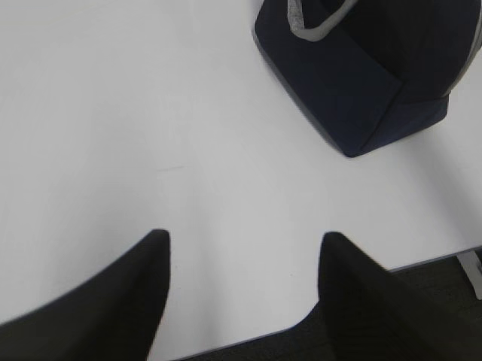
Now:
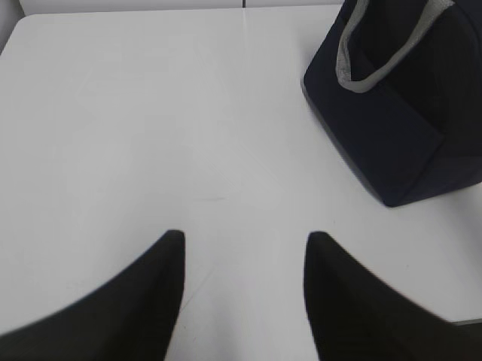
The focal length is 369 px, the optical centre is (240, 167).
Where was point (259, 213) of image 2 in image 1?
[220, 178]
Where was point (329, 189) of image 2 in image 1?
[289, 145]
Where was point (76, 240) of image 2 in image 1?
[24, 228]
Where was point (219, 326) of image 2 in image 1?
[190, 297]
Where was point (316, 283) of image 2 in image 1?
on the gripper
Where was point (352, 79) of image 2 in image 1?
[306, 26]
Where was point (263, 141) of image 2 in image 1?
[218, 99]
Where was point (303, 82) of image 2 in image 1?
[254, 30]
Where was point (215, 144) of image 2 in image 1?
[167, 108]
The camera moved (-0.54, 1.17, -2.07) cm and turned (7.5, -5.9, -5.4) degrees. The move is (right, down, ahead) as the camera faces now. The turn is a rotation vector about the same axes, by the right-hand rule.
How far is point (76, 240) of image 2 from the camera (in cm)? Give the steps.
In image 1: (24, 228)
Lens distortion: small
Corrected for the turn = (24, 228) rotated by (-7.5, 5.9, 5.4) degrees = (61, 256)
Shift in y = 256 - 240 = 16 px
Pixels from centre = 256 - 167 = 89 px
Depth = (focal length * move down - pixels from centre * move ahead) / shift = (369 * 1.17 - 89 * (-2.07)) / 16 = (431.73 - (-184.23)) / 16 = 615.96 / 16 = 38.5 cm
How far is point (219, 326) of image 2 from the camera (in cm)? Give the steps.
In image 1: (190, 297)
Lens distortion: small
Corrected for the turn = (190, 297) rotated by (-7.5, 5.9, 5.4) degrees = (212, 349)
Shift in y = 349 - 326 = 23 px
Pixels from centre = 349 - 167 = 182 px
Depth = (focal length * move down - pixels from centre * move ahead) / shift = (369 * 1.17 - 182 * (-2.07)) / 23 = (431.73 - (-376.74)) / 23 = 808.47 / 23 = 35.2 cm
